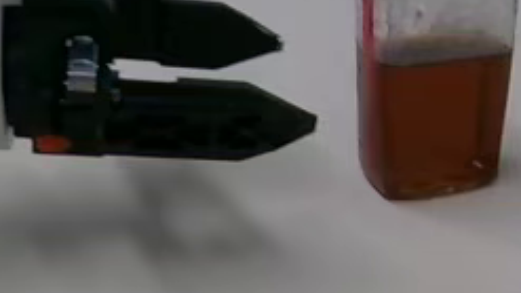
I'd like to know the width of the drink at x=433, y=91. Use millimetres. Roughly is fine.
Best guess: 63 mm.
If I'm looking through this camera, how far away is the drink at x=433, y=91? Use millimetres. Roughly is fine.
336 mm, roughly.
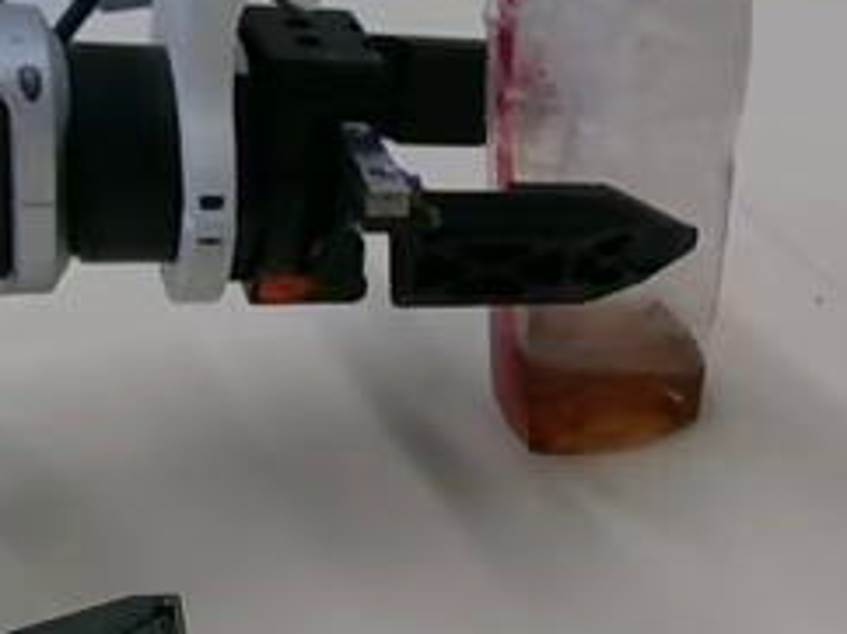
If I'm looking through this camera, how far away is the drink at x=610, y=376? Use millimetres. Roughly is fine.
380 mm, roughly.
